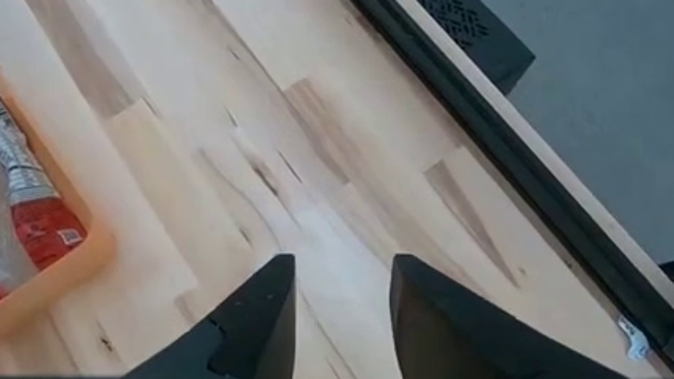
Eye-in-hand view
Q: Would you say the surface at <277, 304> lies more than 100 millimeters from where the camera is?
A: No
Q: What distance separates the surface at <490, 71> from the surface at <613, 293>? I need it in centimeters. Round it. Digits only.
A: 44
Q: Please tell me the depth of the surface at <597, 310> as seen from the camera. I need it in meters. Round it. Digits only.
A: 0.37
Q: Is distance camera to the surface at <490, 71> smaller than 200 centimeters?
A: Yes
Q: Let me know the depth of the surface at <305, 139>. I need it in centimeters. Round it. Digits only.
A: 39
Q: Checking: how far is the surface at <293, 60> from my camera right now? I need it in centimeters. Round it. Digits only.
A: 41
